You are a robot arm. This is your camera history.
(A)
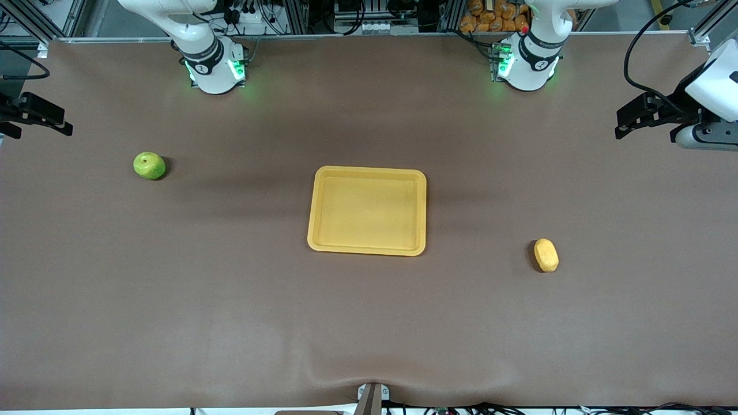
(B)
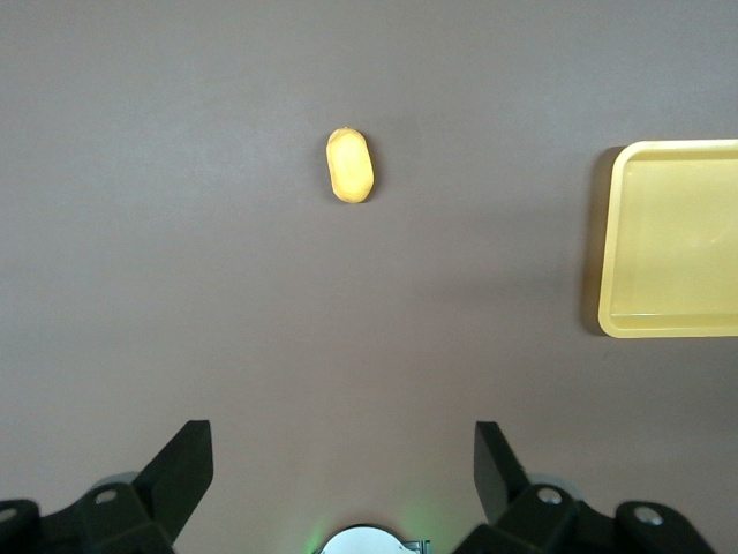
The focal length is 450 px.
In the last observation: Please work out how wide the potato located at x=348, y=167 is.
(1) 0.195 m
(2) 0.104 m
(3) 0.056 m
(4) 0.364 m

(3) 0.056 m

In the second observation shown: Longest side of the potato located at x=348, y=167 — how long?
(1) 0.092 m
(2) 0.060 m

(1) 0.092 m

